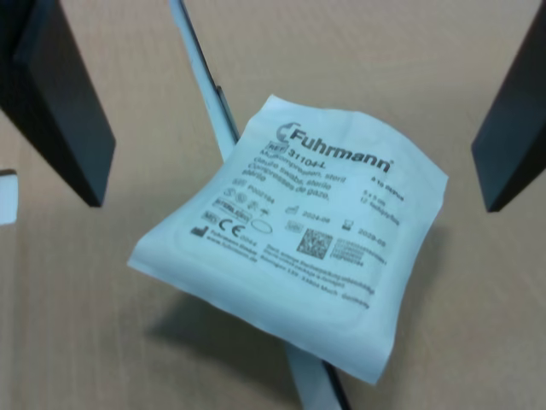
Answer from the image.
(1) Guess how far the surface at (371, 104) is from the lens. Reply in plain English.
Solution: It's 24.5 centimeters away.
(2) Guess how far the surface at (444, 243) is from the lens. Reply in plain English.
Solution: It's 19.2 centimeters away.
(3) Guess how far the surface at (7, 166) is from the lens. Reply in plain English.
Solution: It's 20.1 centimeters away.
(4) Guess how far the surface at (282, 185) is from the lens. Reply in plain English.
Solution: It's 16.4 centimeters away.
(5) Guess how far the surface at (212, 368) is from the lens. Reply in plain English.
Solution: It's 15.4 centimeters away.
